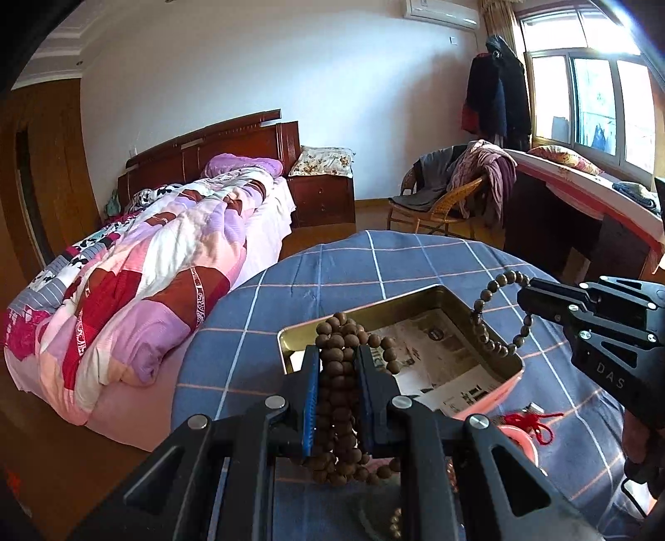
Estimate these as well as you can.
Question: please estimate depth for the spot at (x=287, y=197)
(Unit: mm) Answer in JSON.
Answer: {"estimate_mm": 1871}

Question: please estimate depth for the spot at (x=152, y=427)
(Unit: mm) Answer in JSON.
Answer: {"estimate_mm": 351}

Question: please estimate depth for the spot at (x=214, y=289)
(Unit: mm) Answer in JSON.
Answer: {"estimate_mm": 570}

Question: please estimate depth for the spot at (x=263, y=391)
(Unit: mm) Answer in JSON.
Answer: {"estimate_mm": 235}

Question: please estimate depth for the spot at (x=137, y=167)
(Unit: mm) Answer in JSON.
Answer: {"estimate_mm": 1839}

